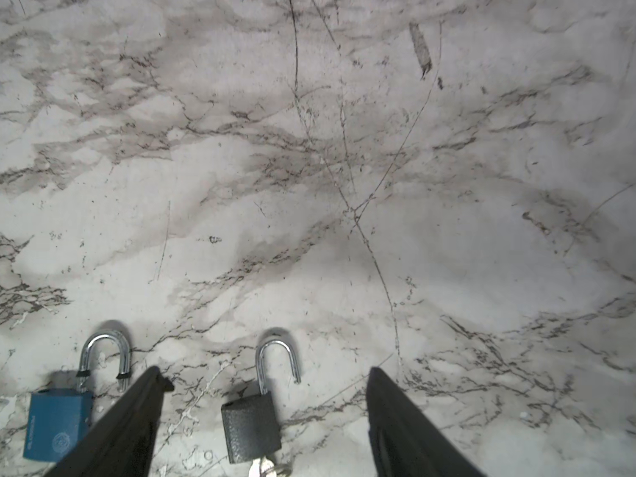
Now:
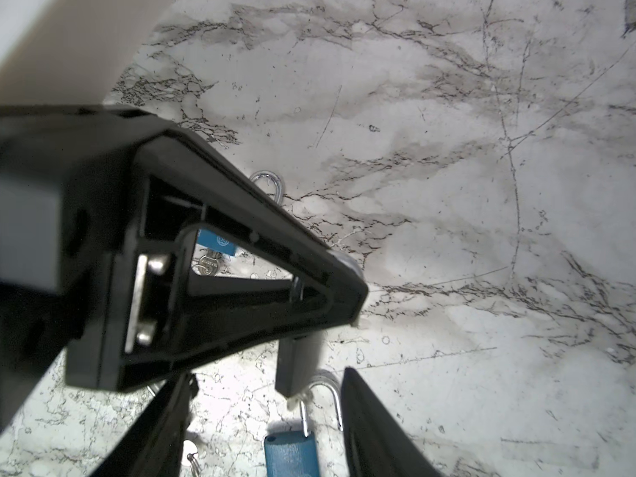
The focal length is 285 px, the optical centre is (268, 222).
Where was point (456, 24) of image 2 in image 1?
[270, 106]
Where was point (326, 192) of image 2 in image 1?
[180, 330]
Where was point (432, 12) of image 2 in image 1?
[243, 100]
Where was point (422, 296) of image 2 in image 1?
[315, 423]
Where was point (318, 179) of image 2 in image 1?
[168, 317]
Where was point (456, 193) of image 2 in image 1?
[318, 286]
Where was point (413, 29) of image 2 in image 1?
[229, 122]
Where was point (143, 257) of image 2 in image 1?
moved
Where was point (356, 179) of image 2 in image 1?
[210, 304]
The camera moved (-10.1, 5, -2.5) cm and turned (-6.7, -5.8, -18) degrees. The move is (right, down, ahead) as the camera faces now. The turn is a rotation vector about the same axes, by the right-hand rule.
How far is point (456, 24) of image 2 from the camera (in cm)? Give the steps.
In image 1: (270, 106)
Lens distortion: small, but non-square pixels can throw off triangulation
Depth by eye ≈ 23.0 cm
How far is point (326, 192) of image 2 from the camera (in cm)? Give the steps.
In image 1: (180, 330)
Lens distortion: small, but non-square pixels can throw off triangulation
Depth by eye ≈ 23.0 cm
